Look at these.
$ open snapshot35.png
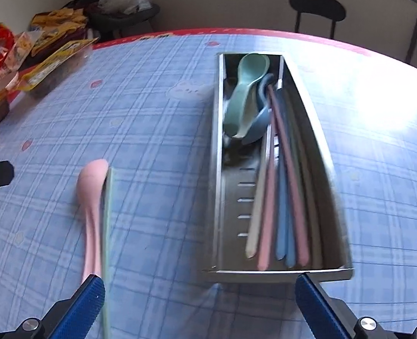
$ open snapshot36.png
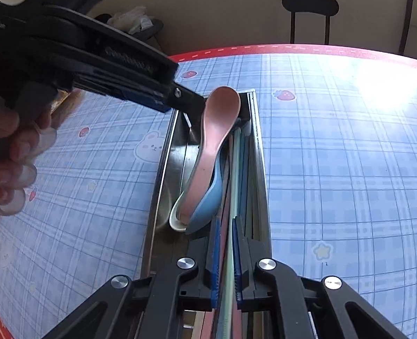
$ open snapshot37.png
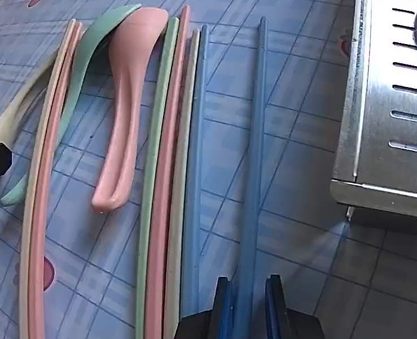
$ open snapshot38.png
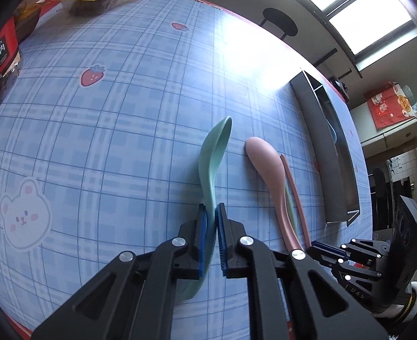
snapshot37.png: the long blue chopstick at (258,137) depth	6 inches.
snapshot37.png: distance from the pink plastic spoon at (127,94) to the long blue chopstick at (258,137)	3 inches.
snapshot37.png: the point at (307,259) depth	5 inches.
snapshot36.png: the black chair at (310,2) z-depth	24 inches.
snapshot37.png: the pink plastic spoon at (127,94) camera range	7 inches.
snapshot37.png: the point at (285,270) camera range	5 inches.
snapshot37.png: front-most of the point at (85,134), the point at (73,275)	The point at (73,275).
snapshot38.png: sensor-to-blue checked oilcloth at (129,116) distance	5 inches.
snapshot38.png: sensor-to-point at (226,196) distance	6 inches.
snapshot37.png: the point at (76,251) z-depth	6 inches.
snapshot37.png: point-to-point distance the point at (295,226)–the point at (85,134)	5 inches.
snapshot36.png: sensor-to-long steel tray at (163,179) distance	8 inches.
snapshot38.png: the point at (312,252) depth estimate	6 inches.
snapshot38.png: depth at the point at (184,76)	6 inches.
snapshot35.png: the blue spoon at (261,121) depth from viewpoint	9 inches.
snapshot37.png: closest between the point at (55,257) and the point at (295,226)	The point at (295,226).
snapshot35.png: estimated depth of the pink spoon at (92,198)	8 inches.
